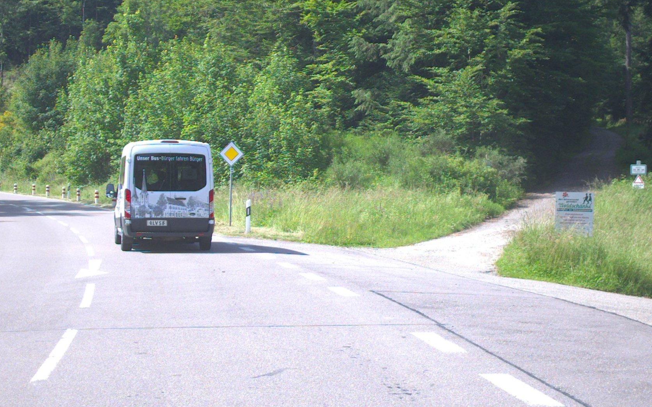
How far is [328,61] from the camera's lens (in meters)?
77.4

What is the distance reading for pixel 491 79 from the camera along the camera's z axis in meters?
63.4

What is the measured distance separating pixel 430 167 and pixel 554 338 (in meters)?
38.3

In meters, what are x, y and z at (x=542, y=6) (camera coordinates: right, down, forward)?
(11.09, -10.05, 68.91)

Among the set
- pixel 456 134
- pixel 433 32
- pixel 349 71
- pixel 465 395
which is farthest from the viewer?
pixel 349 71

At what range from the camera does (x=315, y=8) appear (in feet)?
236

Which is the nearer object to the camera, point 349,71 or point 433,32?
point 433,32

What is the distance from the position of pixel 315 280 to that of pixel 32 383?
10769 millimetres

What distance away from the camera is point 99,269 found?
23427 millimetres

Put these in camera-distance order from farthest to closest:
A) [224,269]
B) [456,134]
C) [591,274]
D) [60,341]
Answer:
[456,134]
[591,274]
[224,269]
[60,341]

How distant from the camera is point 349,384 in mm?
10317

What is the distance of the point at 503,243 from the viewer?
126 ft

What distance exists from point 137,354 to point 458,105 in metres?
51.6

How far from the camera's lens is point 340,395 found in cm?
969

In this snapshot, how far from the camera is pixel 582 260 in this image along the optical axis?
28.8 meters

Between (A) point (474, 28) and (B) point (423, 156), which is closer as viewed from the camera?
(B) point (423, 156)

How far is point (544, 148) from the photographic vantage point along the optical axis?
229 ft

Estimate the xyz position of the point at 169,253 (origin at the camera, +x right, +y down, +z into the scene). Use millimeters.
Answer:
(-3368, 1058, 28787)

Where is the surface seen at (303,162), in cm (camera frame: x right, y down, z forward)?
(-92, -166, 5418)

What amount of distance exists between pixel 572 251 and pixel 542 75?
36056 millimetres

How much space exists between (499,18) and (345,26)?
10.3 metres

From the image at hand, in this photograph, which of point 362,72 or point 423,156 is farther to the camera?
point 362,72

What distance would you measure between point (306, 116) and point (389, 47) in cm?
685
